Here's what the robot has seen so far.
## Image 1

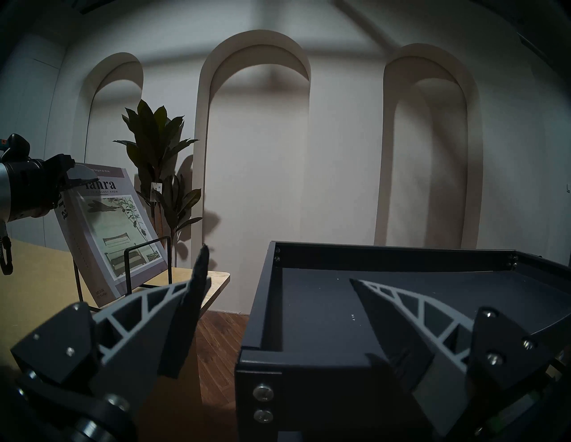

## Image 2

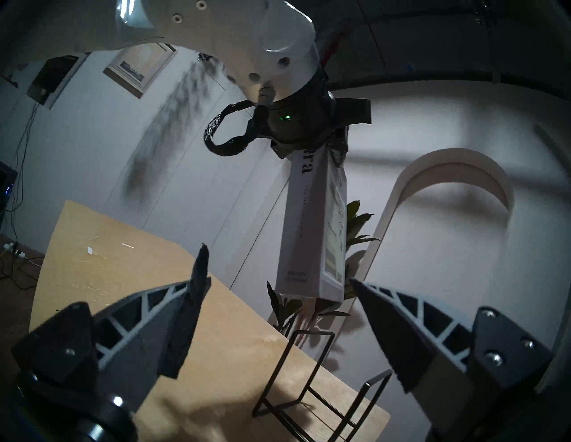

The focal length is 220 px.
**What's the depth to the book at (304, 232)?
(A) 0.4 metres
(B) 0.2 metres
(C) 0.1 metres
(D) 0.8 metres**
(B) 0.2 metres

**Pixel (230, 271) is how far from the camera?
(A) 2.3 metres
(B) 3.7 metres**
(A) 2.3 metres

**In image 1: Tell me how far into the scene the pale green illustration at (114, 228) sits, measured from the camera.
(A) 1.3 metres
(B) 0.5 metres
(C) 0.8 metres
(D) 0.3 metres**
(D) 0.3 metres

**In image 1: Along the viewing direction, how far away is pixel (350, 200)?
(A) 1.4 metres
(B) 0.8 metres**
(A) 1.4 metres

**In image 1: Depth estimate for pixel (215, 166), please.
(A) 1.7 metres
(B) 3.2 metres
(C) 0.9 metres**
(A) 1.7 metres

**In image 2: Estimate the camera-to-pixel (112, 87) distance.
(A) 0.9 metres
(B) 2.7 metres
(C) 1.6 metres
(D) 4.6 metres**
(C) 1.6 metres

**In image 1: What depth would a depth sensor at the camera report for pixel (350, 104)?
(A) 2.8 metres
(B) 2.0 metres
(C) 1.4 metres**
(C) 1.4 metres

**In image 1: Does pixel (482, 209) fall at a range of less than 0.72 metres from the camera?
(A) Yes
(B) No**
(B) No

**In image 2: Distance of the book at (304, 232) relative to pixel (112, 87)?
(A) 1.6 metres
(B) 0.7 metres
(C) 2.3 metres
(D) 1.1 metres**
(C) 2.3 metres

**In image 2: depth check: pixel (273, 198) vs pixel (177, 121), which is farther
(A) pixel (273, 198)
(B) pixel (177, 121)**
(A) pixel (273, 198)

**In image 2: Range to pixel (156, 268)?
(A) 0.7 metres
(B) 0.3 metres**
(A) 0.7 metres

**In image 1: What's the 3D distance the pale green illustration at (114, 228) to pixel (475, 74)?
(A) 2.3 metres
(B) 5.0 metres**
(A) 2.3 metres

